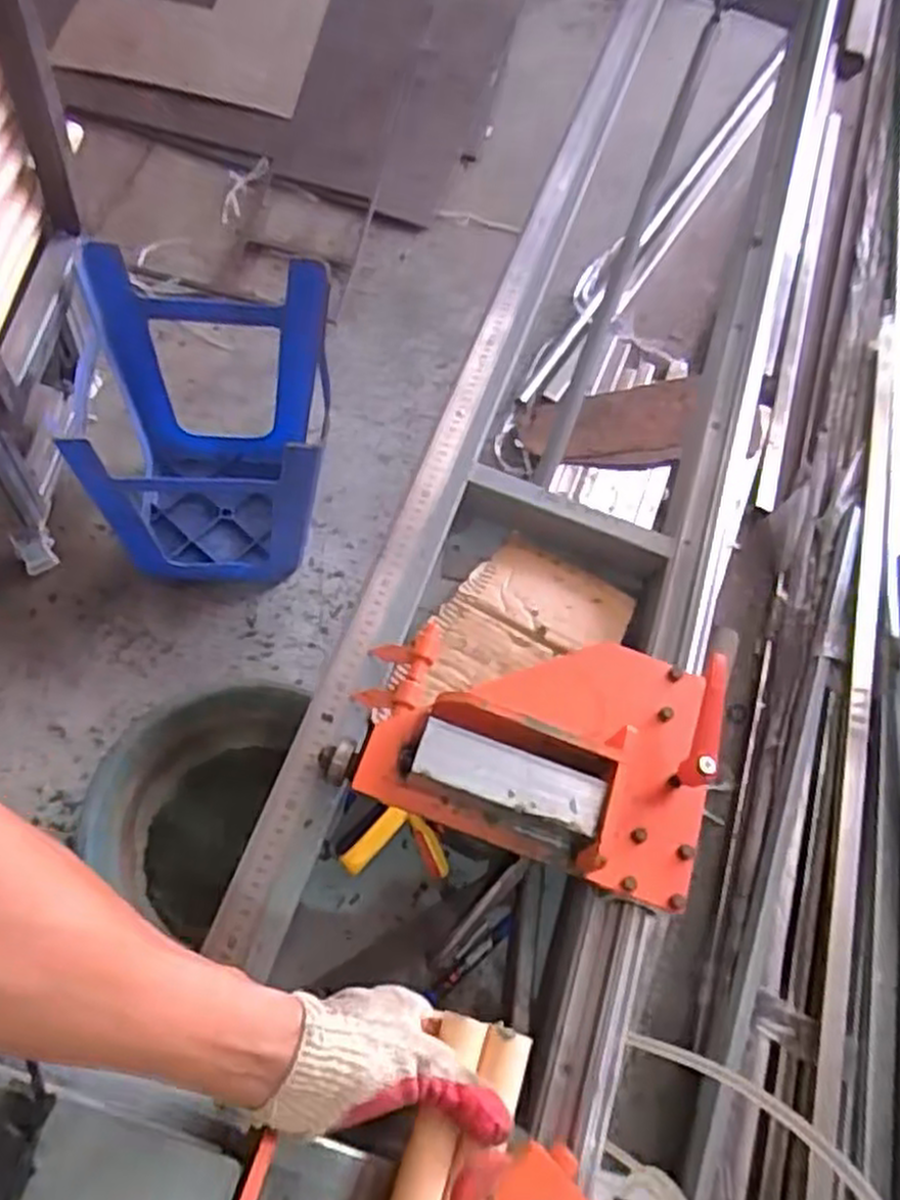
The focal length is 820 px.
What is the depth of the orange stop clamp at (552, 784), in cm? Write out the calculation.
Endpoints: (317, 763), (718, 763)
Physical span ≈ 29.4 cm
Apparent span = 718 − 317 = 401 px
Depth = focal length × physical span / apparent span = 820 × 29.4 / 401 = 60.1 cm
